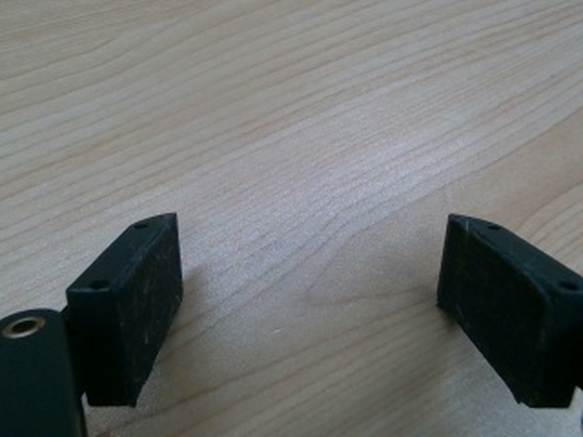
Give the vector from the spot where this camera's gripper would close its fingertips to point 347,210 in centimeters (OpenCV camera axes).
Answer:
(1.3, -1.0, 0.6)

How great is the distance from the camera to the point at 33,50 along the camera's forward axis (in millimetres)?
150

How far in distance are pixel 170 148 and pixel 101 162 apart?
0.023 metres

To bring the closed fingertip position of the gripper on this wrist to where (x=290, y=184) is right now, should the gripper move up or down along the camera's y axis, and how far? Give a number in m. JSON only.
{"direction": "up", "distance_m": 0.018}

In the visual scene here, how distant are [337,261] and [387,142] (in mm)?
47

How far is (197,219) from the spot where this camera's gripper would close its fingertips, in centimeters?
3.3

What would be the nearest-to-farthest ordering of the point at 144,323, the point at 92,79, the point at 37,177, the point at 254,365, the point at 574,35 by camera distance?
the point at 144,323 → the point at 254,365 → the point at 37,177 → the point at 92,79 → the point at 574,35

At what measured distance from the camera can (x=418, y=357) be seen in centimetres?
9.9

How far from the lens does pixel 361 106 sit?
141 mm

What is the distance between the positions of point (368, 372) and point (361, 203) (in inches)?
1.92

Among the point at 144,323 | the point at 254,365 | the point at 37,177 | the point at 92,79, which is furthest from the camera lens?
the point at 92,79

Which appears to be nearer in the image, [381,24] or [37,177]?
[37,177]

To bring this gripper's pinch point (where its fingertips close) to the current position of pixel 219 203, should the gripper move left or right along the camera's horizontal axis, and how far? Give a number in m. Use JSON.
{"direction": "left", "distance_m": 0.026}

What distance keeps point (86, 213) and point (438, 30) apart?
151mm

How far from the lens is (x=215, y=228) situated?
115mm

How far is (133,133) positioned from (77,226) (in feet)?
0.122

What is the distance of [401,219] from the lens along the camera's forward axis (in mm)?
119

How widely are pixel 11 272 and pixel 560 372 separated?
0.420ft

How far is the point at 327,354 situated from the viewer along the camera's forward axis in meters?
0.099

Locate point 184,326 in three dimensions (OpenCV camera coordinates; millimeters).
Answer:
(-27, 28, 100)

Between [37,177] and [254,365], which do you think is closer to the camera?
[254,365]

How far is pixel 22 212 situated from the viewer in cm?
11.5

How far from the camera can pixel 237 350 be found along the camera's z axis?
0.322ft

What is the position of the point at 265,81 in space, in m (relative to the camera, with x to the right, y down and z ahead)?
(-0.010, -0.051, 0.146)

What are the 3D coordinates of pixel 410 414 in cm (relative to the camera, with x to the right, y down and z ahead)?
(2.8, 4.6, 9.3)

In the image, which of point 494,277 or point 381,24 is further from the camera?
point 381,24

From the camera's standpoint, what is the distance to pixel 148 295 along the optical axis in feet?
0.237
